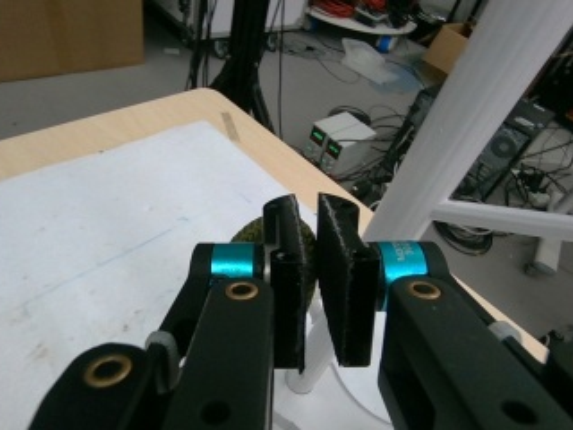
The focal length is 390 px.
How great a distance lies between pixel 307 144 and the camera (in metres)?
1.52

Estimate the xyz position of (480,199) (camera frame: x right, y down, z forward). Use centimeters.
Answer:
(76.0, -6.0, 156.2)

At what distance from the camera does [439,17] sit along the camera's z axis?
2.67 metres

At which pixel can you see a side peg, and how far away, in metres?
(529, 223), 0.118 metres

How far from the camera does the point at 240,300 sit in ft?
0.22

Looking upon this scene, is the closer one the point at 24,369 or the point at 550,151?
the point at 24,369

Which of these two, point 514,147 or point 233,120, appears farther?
point 514,147

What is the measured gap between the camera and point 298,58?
87.73 inches

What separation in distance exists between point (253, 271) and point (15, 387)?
0.24m

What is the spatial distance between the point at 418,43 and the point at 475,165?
5.405 feet

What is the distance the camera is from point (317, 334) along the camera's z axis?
0.711ft

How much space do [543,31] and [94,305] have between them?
0.979 feet

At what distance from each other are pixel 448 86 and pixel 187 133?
37.8 centimetres

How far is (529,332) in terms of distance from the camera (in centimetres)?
119.8

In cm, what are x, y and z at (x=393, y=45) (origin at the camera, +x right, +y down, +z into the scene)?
(69.6, -111.1, 258.5)

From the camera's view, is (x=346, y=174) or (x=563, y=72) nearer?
(x=346, y=174)

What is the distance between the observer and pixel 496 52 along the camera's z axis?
10.4cm

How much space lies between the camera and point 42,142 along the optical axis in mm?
406
